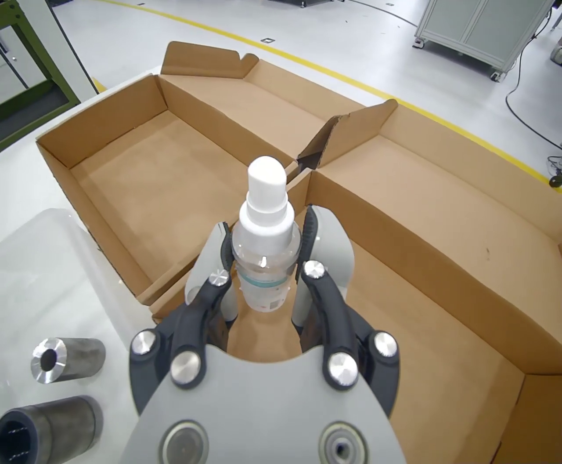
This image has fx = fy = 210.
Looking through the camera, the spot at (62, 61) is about 1.28 metres away.
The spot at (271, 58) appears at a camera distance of 1.72 metres.
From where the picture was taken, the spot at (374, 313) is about 0.22 metres away.
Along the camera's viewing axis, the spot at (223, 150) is 0.34 metres out.
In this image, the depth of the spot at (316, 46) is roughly 1.84 metres.
